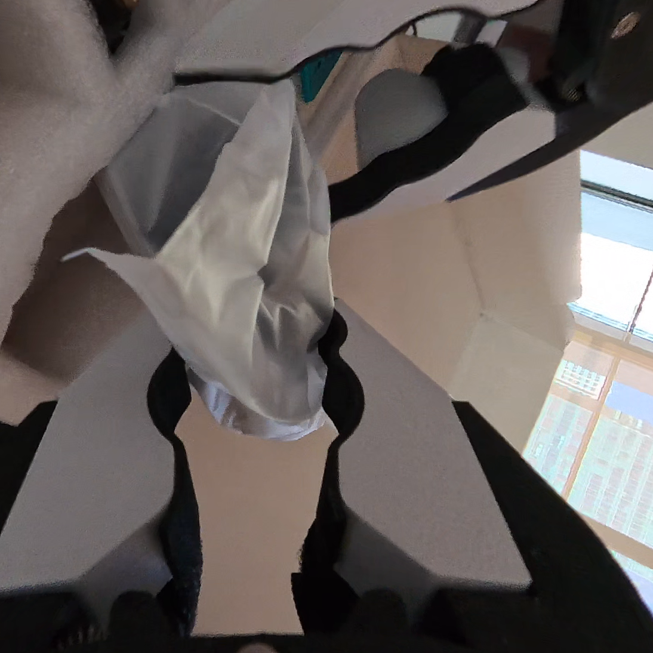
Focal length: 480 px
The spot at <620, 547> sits 3164 millimeters from the camera.
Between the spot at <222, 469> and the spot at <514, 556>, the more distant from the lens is the spot at <222, 469>.
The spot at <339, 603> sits 275 millimeters from the camera.
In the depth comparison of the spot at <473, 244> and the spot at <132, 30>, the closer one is the spot at <132, 30>.
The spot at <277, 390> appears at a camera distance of 105 millimeters.
